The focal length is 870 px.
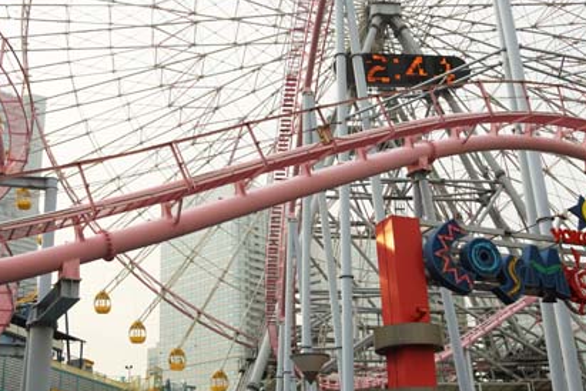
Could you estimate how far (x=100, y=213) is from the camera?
12.2 metres

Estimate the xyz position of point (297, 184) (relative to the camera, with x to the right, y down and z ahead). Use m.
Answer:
(0.04, -0.17, 14.00)

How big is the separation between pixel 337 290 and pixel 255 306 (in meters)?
23.8

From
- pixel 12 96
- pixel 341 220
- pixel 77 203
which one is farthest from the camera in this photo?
pixel 341 220

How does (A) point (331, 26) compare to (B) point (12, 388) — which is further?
(B) point (12, 388)

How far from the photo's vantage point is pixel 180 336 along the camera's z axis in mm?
69904

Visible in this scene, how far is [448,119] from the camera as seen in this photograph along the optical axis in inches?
625

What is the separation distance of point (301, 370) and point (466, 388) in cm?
472

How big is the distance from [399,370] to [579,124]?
26.0 feet

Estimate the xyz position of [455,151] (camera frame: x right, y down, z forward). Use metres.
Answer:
(2.87, -0.79, 16.24)

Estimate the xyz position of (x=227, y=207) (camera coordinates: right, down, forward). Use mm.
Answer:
(-1012, 184, 13217)

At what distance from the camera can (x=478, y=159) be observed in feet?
95.0

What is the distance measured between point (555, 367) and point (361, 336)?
2347 centimetres

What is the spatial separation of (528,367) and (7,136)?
32514 mm

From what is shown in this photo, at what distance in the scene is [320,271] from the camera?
39.9 metres

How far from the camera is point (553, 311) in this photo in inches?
651

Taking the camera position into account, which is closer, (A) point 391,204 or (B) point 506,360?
(A) point 391,204

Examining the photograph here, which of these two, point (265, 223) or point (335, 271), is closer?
point (335, 271)

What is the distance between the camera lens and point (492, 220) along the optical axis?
30.6 meters

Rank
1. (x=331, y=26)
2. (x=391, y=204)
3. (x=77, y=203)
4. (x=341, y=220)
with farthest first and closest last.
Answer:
(x=391, y=204), (x=331, y=26), (x=341, y=220), (x=77, y=203)

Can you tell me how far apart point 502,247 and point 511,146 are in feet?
7.40

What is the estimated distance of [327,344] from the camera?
128 ft

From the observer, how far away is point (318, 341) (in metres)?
38.5
